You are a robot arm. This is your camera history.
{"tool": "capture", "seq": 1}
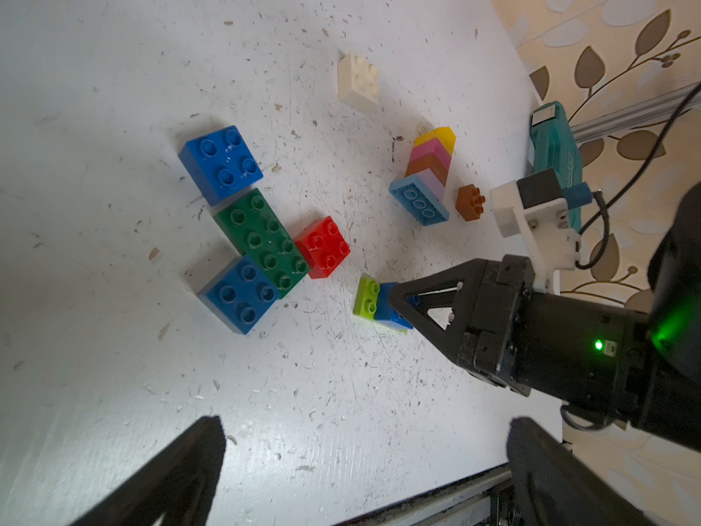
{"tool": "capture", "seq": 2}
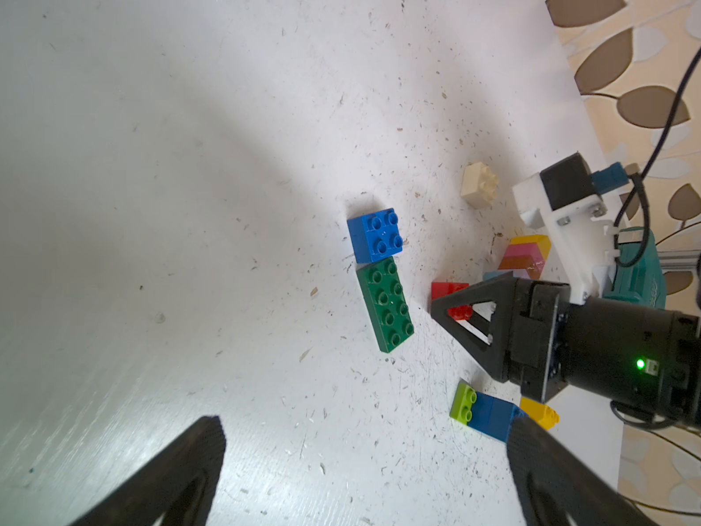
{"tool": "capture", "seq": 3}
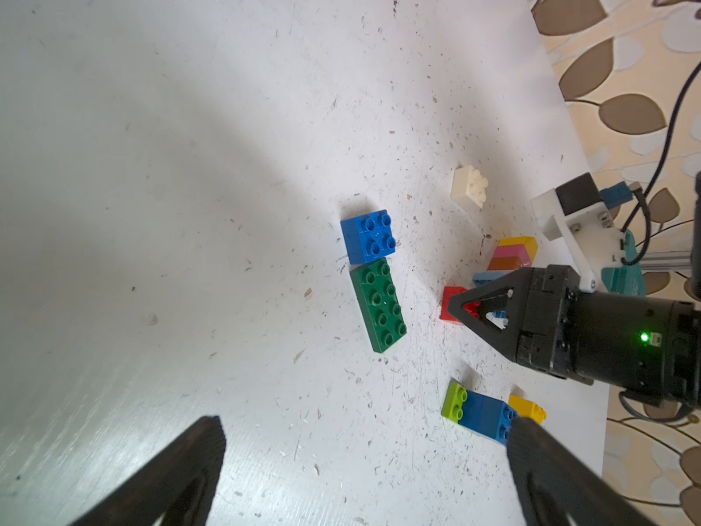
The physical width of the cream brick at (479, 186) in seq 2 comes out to 4.1 cm.
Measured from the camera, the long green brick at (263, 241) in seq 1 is 18.9 cm away.
